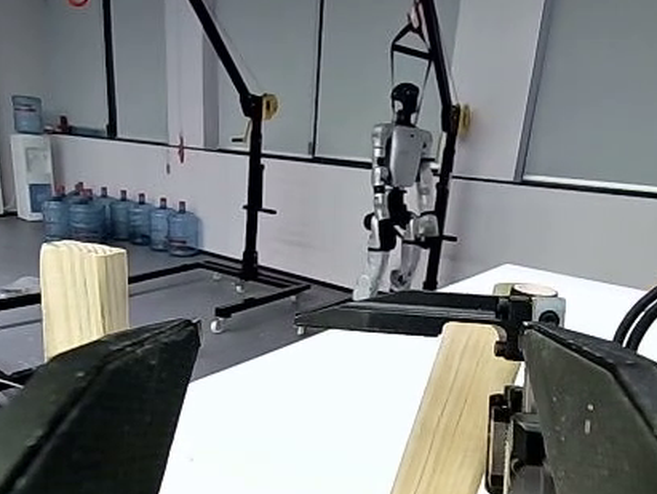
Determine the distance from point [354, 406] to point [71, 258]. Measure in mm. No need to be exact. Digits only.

452

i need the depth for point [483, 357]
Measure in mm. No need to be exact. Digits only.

196

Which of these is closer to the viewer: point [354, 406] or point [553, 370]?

point [553, 370]

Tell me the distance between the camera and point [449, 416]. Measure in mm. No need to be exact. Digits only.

199

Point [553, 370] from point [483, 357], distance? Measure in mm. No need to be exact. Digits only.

122

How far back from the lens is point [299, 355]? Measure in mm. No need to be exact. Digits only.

661

